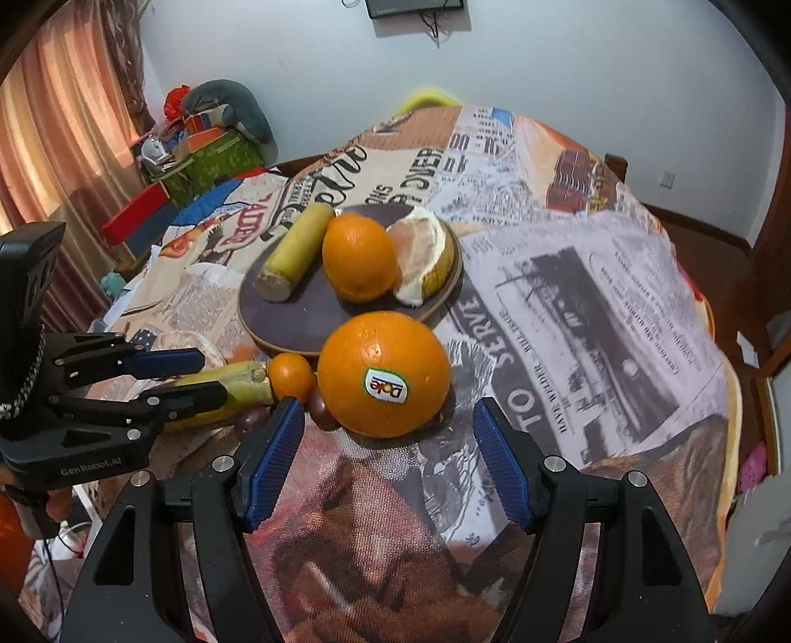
Q1. Please compute the straight-line distance between the Dole-stickered orange at (383, 375) and the newsprint tablecloth at (593, 307). Answer in a sentence.
A1. The distance separating the Dole-stickered orange at (383, 375) and the newsprint tablecloth at (593, 307) is roughly 18.3 cm.

Q2. gripper aperture needed for the Dole-stickered orange at (383, 375)? Answer in a sentence.
A2. Measured across, the Dole-stickered orange at (383, 375) comes to 6.1 cm.

Q3. Does the Dole-stickered orange at (383, 375) or the newsprint tablecloth at (593, 307) sit farther from the camera? Answer in a sentence.
A3. Out of the Dole-stickered orange at (383, 375) and the newsprint tablecloth at (593, 307), the one further from the camera is the newsprint tablecloth.

